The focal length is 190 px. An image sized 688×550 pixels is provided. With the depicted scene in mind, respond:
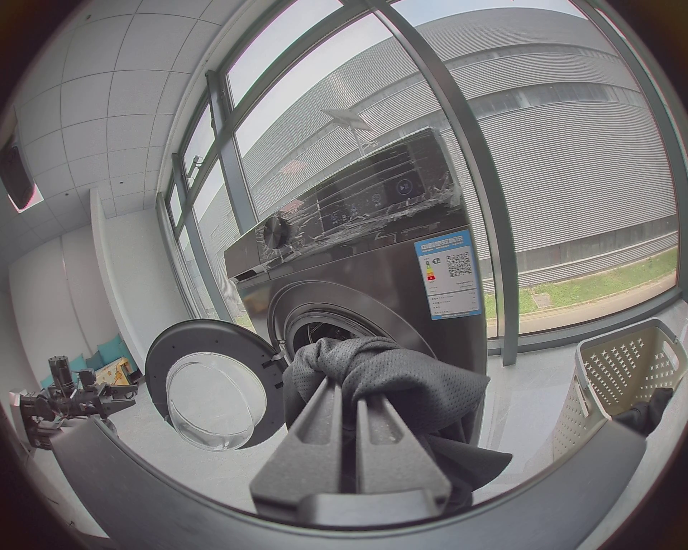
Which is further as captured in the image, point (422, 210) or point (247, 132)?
point (247, 132)

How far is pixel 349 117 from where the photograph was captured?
31.01 inches

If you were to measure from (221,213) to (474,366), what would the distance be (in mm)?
2193

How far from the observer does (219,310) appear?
2216mm

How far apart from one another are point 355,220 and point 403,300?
12.8 centimetres

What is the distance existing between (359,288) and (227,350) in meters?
0.402

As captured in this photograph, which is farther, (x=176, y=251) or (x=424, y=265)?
(x=176, y=251)

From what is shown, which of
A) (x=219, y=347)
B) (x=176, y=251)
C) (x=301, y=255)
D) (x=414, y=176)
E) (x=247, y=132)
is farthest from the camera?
(x=176, y=251)

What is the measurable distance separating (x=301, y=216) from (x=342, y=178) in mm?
93

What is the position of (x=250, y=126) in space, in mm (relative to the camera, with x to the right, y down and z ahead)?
(-755, -1197, 1153)

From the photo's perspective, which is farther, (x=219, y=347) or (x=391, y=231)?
(x=219, y=347)

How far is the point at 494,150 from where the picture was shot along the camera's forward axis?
506 mm

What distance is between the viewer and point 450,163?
6.64 inches

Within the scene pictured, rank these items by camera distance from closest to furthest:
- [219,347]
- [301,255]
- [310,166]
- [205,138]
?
[301,255]
[219,347]
[310,166]
[205,138]

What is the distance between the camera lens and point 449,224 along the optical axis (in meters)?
0.193

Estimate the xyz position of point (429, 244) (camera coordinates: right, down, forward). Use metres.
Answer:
(0.102, -0.036, 0.211)

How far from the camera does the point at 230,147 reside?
4.071 feet

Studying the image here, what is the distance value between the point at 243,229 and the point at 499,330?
5.600ft

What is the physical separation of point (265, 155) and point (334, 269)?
1.348 metres

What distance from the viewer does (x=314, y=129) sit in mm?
909

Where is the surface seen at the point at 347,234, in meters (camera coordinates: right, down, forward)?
(0.003, -0.056, 0.256)

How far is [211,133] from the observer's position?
1343 millimetres

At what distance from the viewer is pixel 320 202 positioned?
10.63 inches
